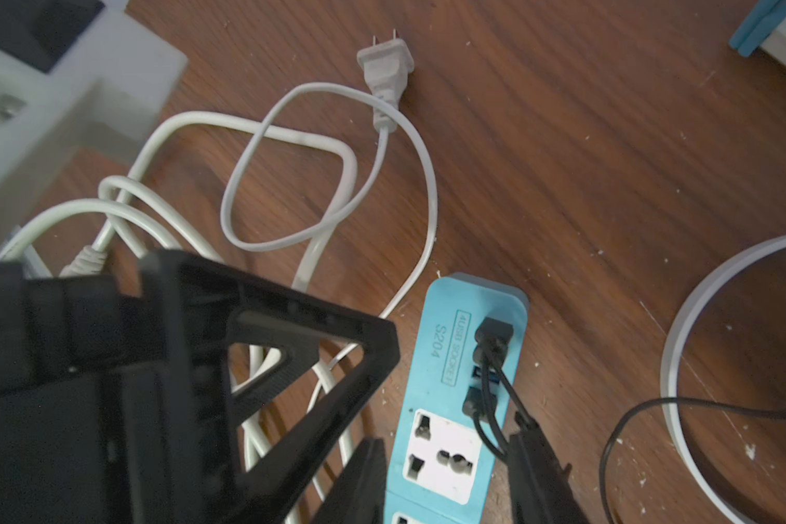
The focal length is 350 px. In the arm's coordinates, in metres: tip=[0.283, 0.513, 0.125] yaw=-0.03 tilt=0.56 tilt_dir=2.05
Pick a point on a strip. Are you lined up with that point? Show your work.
Strip: at (441, 454)
Where the gripper would land: (479, 381)
Error right in the picture ≈ -0.020 m
Error up in the picture ≈ -0.038 m
Picture right, in the arm's axes = (cos(yaw), sin(yaw)) = (cos(-0.03), sin(-0.03)) = (1.000, -0.030)
Picture up, in the arm's axes = (-sin(yaw), cos(yaw)) = (0.030, 1.000)
Move = error right × picture right + error up × picture up = -0.020 × (1.000, -0.030) + (-0.038) × (0.030, 1.000) = (-0.021, -0.037) m
New position = tip + move = (0.283, 0.513) + (-0.021, -0.037) = (0.262, 0.476) m
Length of the move = √((-0.021)² + (-0.037)²) = 0.043 m
Lined up (within 0.02 m)? 0.043 ≥ 0.02, so no
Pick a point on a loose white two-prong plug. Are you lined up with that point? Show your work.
Loose white two-prong plug: at (384, 64)
Where the gripper would land: (479, 381)
Error right in the picture ≈ -0.053 m
Error up in the picture ≈ 0.147 m
Picture right, in the arm's axes = (cos(yaw), sin(yaw)) = (cos(-0.03), sin(-0.03)) = (1.000, -0.030)
Picture up, in the arm's axes = (-sin(yaw), cos(yaw)) = (0.030, 1.000)
Move = error right × picture right + error up × picture up = -0.053 × (1.000, -0.030) + 0.147 × (0.030, 1.000) = (-0.049, 0.149) m
New position = tip + move = (0.283, 0.513) + (-0.049, 0.149) = (0.234, 0.662) m
Length of the move = √((-0.049)² + 0.149²) = 0.157 m
Lined up (within 0.02 m)? 0.157 ≥ 0.02, so no
